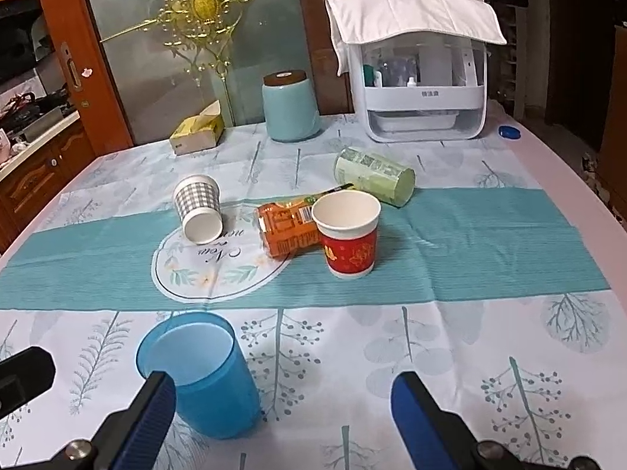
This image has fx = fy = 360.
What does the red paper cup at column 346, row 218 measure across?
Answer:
The red paper cup at column 346, row 218 is roughly 0.057 metres across.
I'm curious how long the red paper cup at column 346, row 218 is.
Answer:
Based on the photo, the length of the red paper cup at column 346, row 218 is estimated at 0.093 metres.
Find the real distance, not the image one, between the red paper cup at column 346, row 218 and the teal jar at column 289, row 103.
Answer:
The Euclidean distance from the red paper cup at column 346, row 218 to the teal jar at column 289, row 103 measures 0.392 metres.
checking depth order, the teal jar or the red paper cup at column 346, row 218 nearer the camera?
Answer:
Between the teal jar and the red paper cup at column 346, row 218, the one that comes first in depth is the red paper cup.
